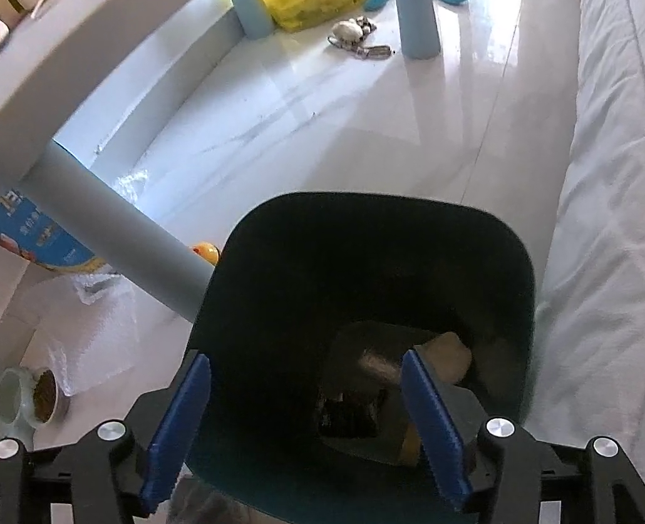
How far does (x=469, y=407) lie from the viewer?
0.088 meters

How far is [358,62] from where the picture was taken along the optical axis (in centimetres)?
74.8

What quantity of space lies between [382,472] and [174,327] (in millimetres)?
391

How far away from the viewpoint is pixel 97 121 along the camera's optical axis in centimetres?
71.0

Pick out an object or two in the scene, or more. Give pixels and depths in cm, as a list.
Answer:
- dark bin (369, 307): 46.0 cm
- pet bowl (25, 401): 55.6 cm
- floor (307, 113): 71.7 cm

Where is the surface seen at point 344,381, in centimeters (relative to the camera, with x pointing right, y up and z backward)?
(2.9, -15.4, -48.0)

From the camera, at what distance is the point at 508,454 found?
0.220ft

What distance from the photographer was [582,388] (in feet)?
0.417

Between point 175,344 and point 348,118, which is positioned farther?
point 348,118

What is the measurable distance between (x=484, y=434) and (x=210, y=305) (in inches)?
8.99

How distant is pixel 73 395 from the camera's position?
0.585 metres

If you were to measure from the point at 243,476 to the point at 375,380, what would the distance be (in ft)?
0.839

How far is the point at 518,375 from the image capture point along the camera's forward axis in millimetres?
202

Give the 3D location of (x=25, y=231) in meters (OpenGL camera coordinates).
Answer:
(-0.509, 0.050, -0.517)

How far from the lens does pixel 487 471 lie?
0.067m

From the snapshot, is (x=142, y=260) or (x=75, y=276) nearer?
(x=142, y=260)

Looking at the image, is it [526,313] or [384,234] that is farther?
[384,234]

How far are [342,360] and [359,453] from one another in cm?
12.6
